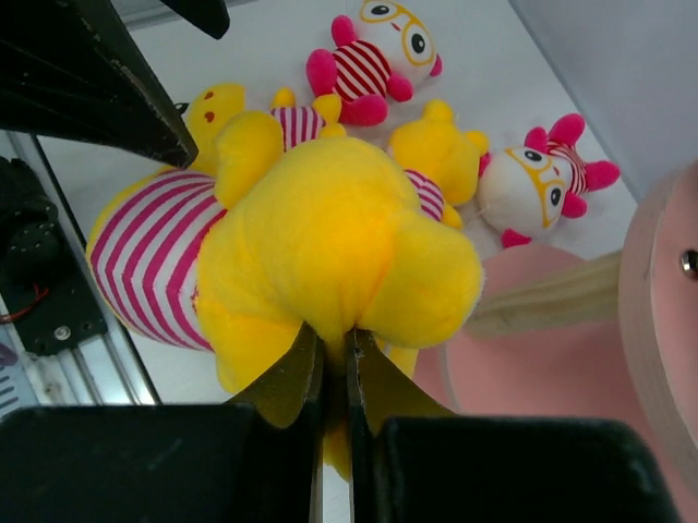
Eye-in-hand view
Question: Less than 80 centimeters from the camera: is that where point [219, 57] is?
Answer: yep

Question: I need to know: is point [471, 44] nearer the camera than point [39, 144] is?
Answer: nope

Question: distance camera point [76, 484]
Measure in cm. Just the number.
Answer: 3.1

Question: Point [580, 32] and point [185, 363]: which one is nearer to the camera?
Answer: point [185, 363]

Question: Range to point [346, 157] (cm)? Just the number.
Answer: 14.2

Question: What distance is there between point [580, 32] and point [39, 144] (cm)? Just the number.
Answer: 74.0

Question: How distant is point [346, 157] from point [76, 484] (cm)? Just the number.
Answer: 12.4

